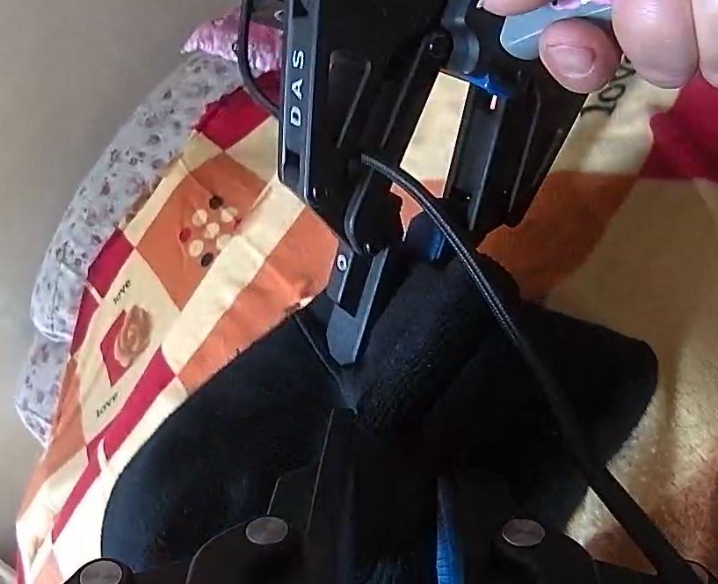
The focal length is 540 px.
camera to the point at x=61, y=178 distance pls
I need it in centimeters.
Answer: 135.5 cm
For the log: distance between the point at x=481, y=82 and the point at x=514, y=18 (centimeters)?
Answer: 3.0 cm
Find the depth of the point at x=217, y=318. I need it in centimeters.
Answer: 48.3 cm
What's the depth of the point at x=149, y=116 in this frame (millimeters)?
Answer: 1144 mm
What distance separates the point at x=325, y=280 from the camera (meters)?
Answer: 0.412 m
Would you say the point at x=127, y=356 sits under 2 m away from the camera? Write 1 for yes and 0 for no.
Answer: 1
